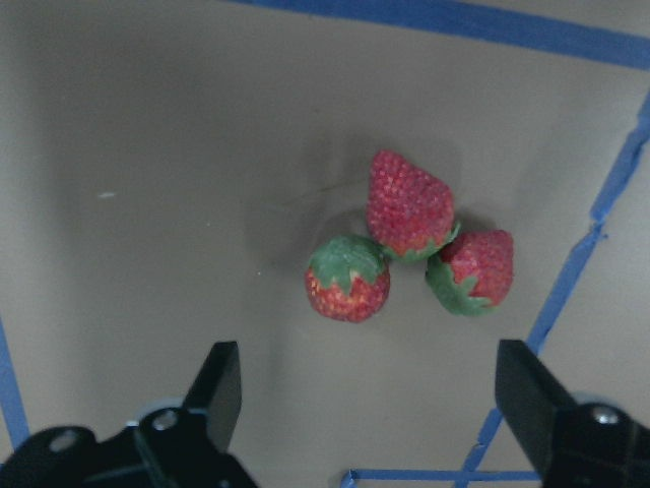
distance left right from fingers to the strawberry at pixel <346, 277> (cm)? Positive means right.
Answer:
-0.7
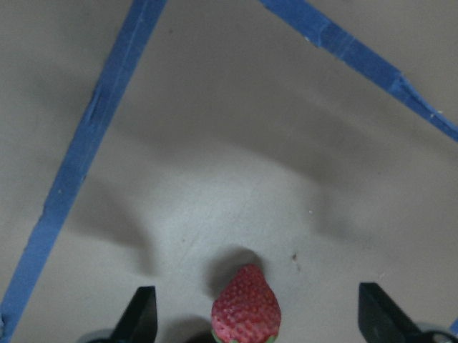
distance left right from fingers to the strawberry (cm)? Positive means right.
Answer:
-0.5
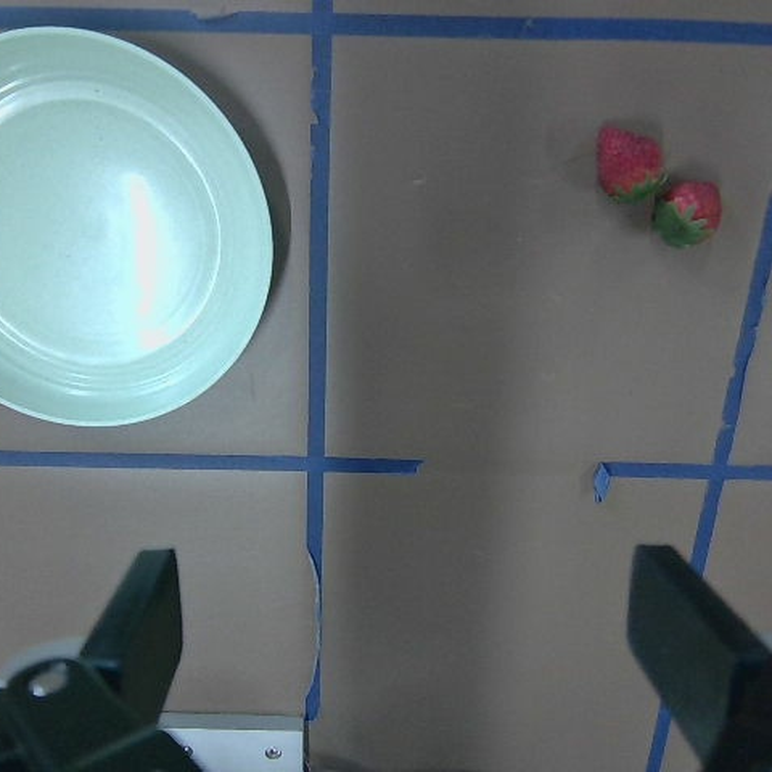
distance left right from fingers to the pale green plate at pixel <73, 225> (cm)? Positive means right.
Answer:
-16.1
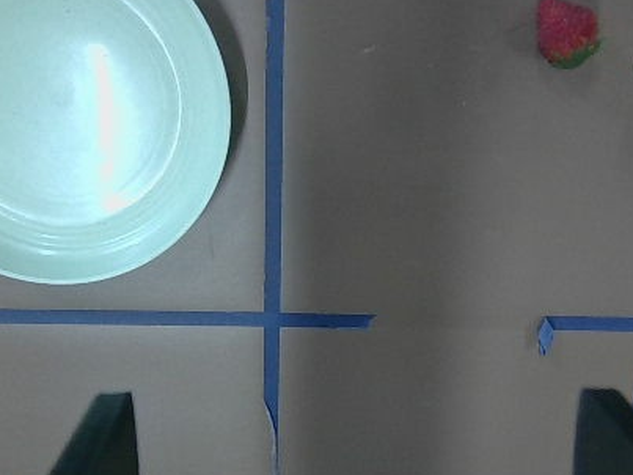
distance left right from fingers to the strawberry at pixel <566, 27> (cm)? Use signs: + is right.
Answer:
+11.9
